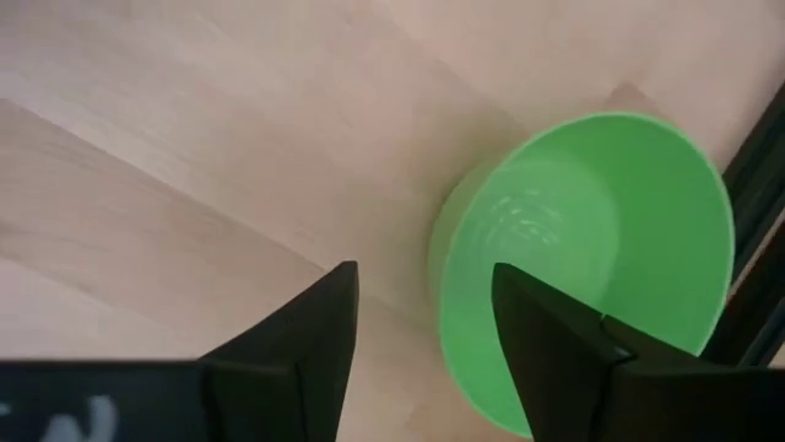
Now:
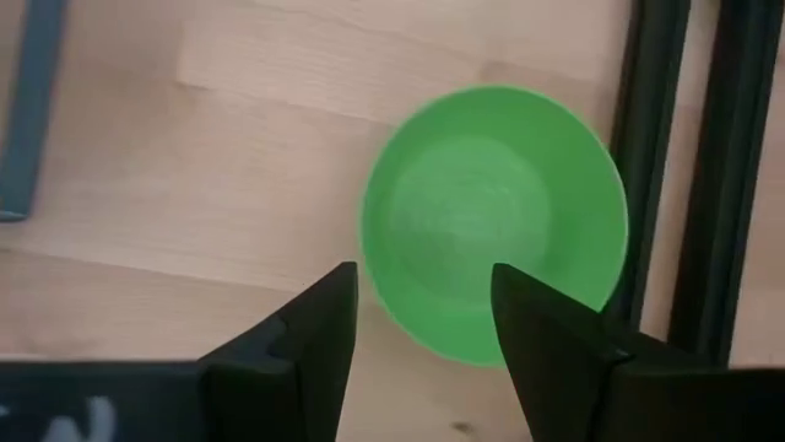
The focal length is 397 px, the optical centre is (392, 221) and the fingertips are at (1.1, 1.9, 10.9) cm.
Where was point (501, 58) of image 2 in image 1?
[638, 84]
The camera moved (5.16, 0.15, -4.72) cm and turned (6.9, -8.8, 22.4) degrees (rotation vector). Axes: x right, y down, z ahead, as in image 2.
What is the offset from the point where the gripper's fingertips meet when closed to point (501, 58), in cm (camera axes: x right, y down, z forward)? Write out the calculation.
In image 1: (638, 84)
Lens distortion: small
With the camera's turn undone = (638, 84) rotated by (-6.9, 8.8, -22.4) degrees = (646, 25)
Disparity in x = 646 - 501 = 145 px
Pixels from centre = 646 - 392 = 254 px
Depth = (focal length * move right - pixels from centre * move ahead) / disparity = (397 * 5.16 - 254 * (-4.72)) / 145 = (2048.52 - (-1198.88)) / 145 = 3247.4 / 145 = 22.4 cm
Right of the camera = (x - centre x) * depth / focal length = (501 - 392) * 22.4 / 397 = 6.2 cm
Down from the camera = (y - centre y) * depth / focal length = (58 - 221) * 22.4 / 397 = -9.2 cm
Offset = (right, down, depth) - fingertips = (6.2, -9.2, 22.4) - (1.1, 1.9, 10.9) = (5.1, -11.1, 11.5) cm
Between the fingers? no
